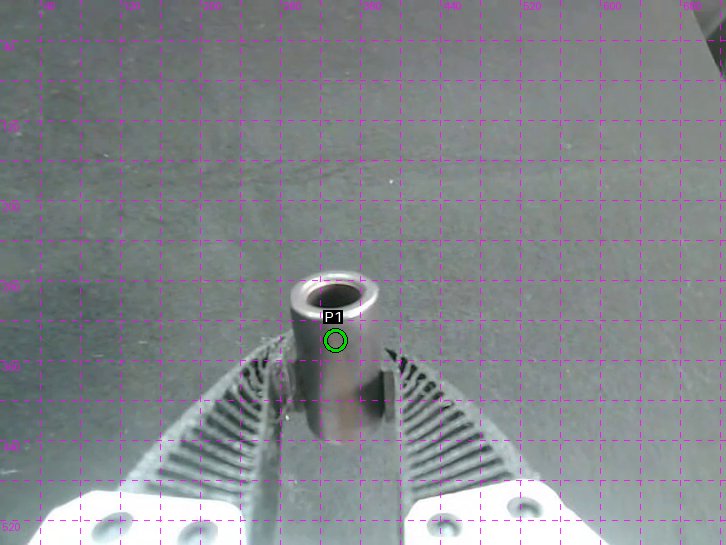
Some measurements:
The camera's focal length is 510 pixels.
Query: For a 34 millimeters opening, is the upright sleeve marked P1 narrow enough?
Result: yes
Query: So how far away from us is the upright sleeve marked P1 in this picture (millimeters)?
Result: about 111 millimeters
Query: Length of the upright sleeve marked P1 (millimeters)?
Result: about 42 millimeters
